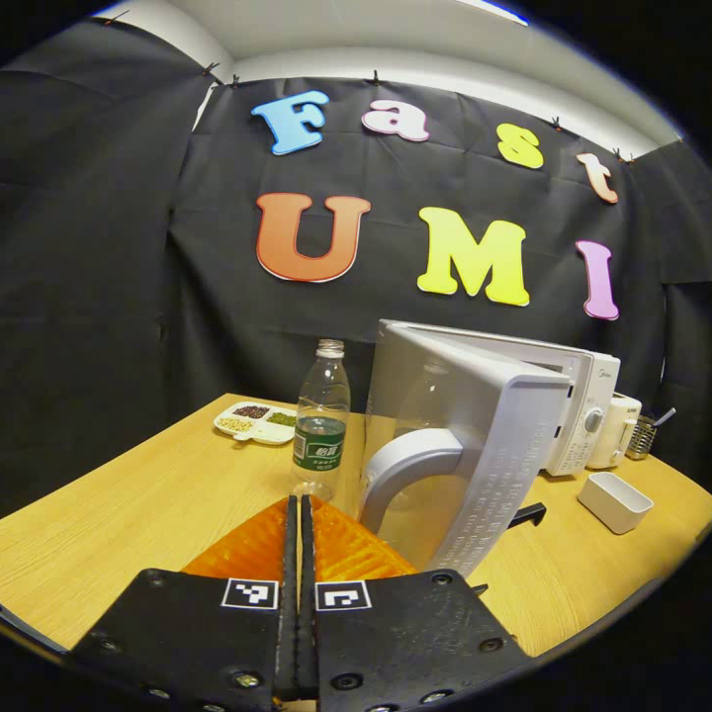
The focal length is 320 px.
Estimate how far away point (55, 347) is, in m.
0.51
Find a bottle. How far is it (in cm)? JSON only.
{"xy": [324, 392], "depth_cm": 33.2}
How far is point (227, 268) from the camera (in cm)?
77.3
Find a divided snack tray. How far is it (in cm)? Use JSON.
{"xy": [249, 426], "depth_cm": 52.4}
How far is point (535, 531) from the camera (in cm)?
25.4
